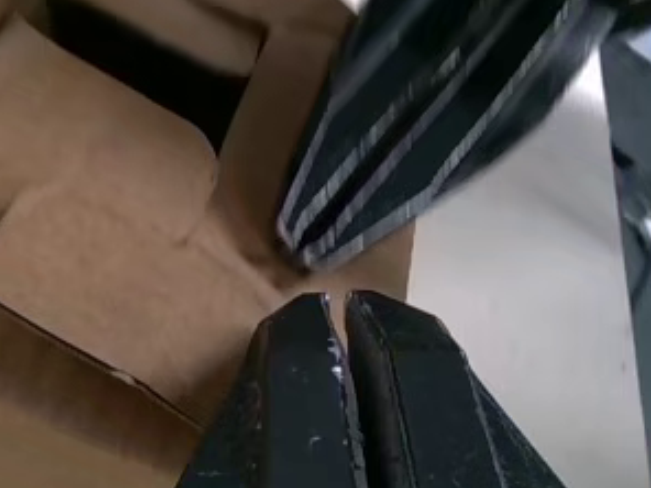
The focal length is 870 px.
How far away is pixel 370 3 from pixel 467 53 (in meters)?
0.016

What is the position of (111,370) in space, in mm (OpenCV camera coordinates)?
(-22, 13, 89)

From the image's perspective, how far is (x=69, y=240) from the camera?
8.9 centimetres

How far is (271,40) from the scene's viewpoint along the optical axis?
0.465 feet

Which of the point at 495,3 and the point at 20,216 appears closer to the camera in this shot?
the point at 20,216

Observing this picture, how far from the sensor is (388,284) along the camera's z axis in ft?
0.396

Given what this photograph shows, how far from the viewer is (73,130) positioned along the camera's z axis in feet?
0.347

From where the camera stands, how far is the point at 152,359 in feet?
0.291

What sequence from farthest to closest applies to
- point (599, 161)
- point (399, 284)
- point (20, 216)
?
point (599, 161) → point (399, 284) → point (20, 216)

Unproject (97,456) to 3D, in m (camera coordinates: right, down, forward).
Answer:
(-0.024, 0.023, 0.090)

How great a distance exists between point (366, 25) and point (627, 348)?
19.9cm

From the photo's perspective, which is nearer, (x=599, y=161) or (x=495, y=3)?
(x=495, y=3)

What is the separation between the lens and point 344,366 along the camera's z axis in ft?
0.252

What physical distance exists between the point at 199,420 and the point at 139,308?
0.043 feet

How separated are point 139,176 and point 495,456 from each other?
58 millimetres

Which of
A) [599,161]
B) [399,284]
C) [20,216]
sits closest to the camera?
[20,216]

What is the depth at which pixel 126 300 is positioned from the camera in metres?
0.088

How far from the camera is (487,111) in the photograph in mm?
119

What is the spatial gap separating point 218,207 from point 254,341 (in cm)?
3.3

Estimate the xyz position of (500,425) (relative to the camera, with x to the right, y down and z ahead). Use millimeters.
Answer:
(14, 15, 70)

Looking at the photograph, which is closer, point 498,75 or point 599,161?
point 498,75

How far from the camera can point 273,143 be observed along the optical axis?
0.414 feet
